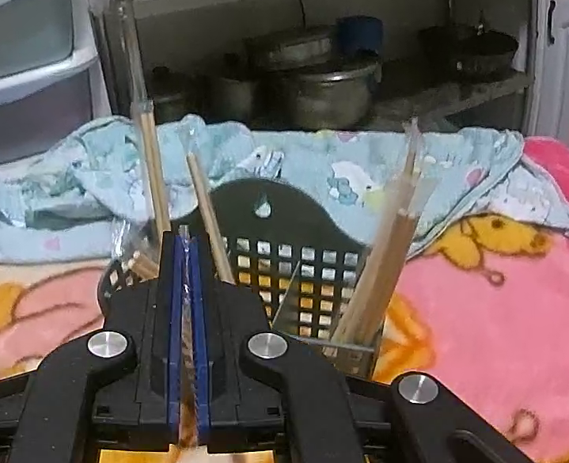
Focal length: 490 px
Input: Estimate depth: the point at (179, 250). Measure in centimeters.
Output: approximately 11.5 cm
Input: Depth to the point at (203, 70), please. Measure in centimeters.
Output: approximately 115.2 cm
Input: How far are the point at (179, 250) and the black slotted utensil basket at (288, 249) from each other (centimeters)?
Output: approximately 21.5 cm
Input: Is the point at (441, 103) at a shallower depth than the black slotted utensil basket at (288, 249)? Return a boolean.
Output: false
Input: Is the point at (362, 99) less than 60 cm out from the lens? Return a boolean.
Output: false
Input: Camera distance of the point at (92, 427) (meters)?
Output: approximately 0.065 m
